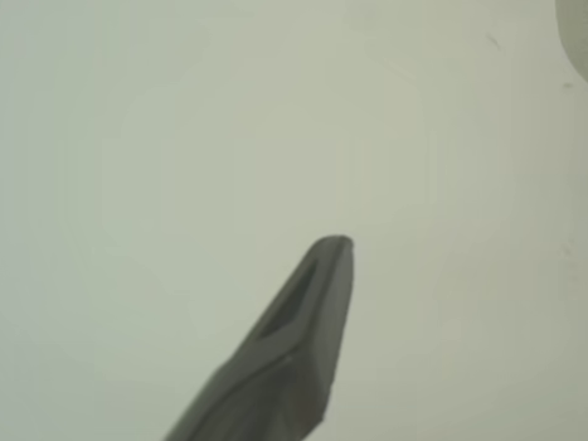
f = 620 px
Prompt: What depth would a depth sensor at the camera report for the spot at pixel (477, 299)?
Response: 64.3cm

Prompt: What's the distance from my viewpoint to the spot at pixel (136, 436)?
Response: 71.3cm

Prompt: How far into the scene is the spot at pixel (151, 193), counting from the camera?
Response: 63.7cm

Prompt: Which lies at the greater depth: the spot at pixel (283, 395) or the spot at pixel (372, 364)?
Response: The spot at pixel (372, 364)

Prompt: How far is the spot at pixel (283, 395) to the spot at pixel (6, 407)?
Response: 70.1cm

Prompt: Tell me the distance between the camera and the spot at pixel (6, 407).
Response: 71.2cm

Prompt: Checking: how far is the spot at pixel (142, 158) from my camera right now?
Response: 62.9cm

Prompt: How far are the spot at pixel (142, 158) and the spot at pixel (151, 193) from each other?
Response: 3.4cm

